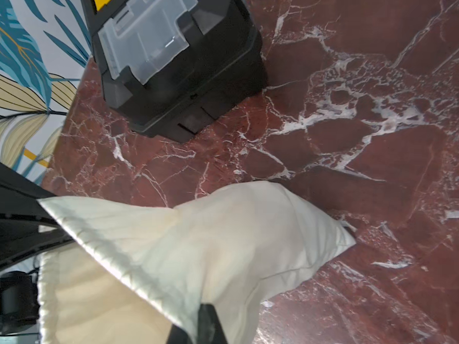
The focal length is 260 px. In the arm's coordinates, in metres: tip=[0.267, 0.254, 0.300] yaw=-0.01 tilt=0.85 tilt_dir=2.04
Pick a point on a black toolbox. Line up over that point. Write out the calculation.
Black toolbox: at (176, 41)
Going straight down, the gripper lands at: (196, 316)
Error right in the image ≈ -0.082 m
Error up in the image ≈ 0.223 m
Image right, in the arm's axes = (cos(yaw), sin(yaw)) = (cos(-0.01), sin(-0.01)) = (1.000, -0.010)
Image up, in the arm's axes = (-sin(yaw), cos(yaw)) = (0.010, 1.000)
Move = error right × image right + error up × image up = -0.082 × (1.000, -0.010) + 0.223 × (0.010, 1.000) = (-0.080, 0.224) m
New position = tip + move = (0.267, 0.254) + (-0.080, 0.224) = (0.187, 0.478) m
Length of the move = √((-0.080)² + 0.224²) = 0.238 m
Lined up before the move (within 0.02 m)? 0.238 ≥ 0.02, so no
